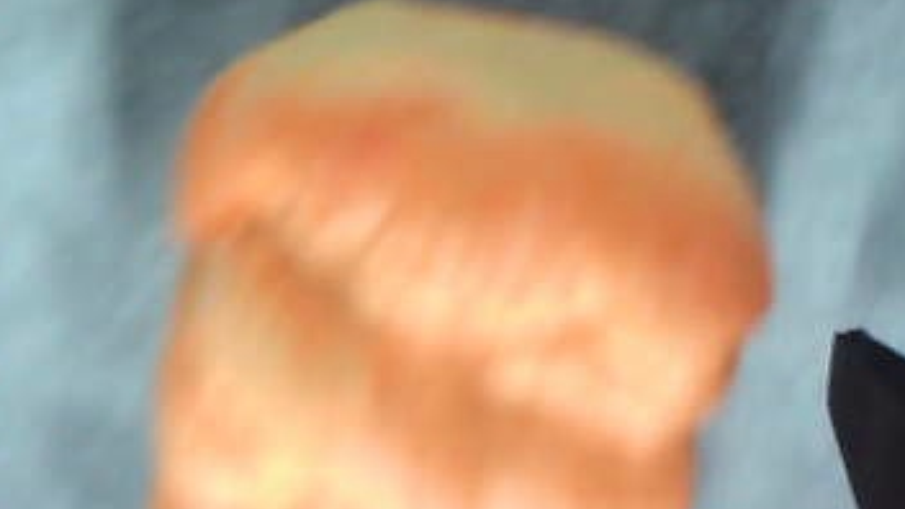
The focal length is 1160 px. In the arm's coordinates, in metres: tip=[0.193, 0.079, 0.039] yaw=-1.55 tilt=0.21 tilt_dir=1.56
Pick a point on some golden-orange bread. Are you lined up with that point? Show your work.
Golden-orange bread: at (458, 358)
Going straight down, the gripper lands at: (410, 372)
Offset right in the image ~ 0.007 m
Offset up in the image ~ 0.013 m
Image right, in the arm's axes = (cos(yaw), sin(yaw)) = (cos(-1.55), sin(-1.55)) = (0.021, -1.000)
Image up, in the arm's axes = (-sin(yaw), cos(yaw)) = (1.000, 0.021)
Move = offset right * image right + offset up * image up = 0.007 * (0.021, -1.000) + 0.013 * (1.000, 0.021) = (0.013, -0.007) m
New position = tip + move = (0.193, 0.079) + (0.013, -0.007) = (0.206, 0.072) m
Distance to move = sqrt(0.013**2 + (-0.007)**2) = 0.015 m
Lined up (within 0.02 m)? 0.015 < 0.02, so yes
